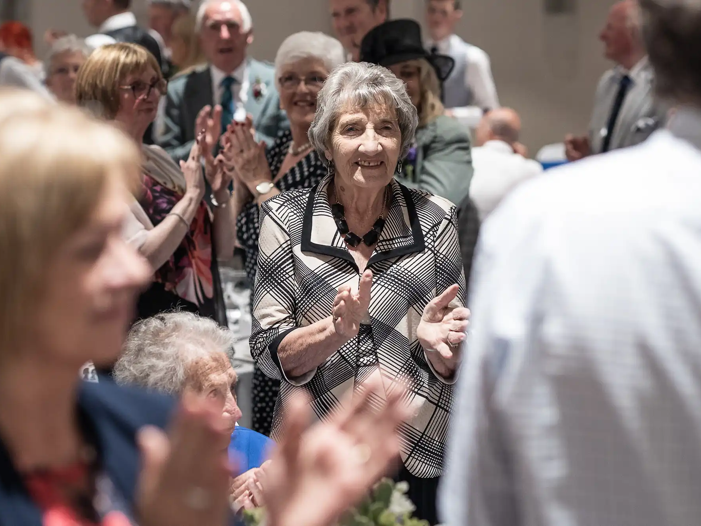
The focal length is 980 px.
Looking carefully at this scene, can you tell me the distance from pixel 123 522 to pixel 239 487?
1.29m

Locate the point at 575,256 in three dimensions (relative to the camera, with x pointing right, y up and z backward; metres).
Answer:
(0.25, 0.01, -1.09)

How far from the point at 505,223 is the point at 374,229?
1482mm

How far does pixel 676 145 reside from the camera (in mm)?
1123

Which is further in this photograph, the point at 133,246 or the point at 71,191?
the point at 133,246

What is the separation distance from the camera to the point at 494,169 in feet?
13.9

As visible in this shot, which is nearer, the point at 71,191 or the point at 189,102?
the point at 71,191

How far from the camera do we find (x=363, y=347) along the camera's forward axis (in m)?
2.52

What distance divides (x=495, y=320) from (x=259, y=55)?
7856 mm

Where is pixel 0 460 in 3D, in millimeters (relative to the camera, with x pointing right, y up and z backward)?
(-351, -198, -980)

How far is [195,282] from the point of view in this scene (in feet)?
10.5

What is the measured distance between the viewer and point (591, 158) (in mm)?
1186

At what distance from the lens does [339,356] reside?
8.25ft

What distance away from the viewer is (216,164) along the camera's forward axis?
3442 millimetres

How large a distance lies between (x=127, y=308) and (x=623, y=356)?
1.77ft

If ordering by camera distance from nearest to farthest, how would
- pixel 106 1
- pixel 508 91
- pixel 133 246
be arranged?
pixel 133 246
pixel 106 1
pixel 508 91

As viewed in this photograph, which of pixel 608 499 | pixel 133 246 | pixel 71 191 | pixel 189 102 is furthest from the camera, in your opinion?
pixel 189 102

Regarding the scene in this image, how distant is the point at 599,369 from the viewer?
109cm

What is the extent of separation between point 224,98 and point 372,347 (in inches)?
96.4

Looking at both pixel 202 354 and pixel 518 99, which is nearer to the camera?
pixel 202 354

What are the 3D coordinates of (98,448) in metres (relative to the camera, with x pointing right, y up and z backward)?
(-0.27, -0.20, -1.07)

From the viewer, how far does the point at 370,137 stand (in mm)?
2608

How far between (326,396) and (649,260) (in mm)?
1542
